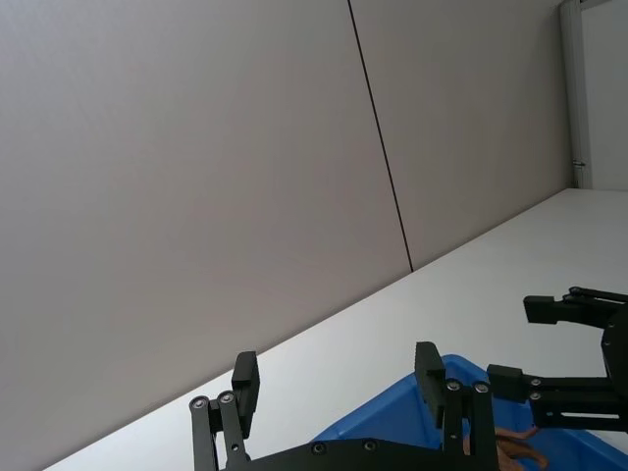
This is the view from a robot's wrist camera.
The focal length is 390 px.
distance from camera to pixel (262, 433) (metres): 0.40
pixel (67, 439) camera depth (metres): 0.45
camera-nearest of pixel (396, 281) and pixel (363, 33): pixel (363, 33)
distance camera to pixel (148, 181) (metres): 0.45
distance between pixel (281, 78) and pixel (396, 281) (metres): 0.36
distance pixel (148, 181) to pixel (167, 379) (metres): 0.25
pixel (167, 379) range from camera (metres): 0.49
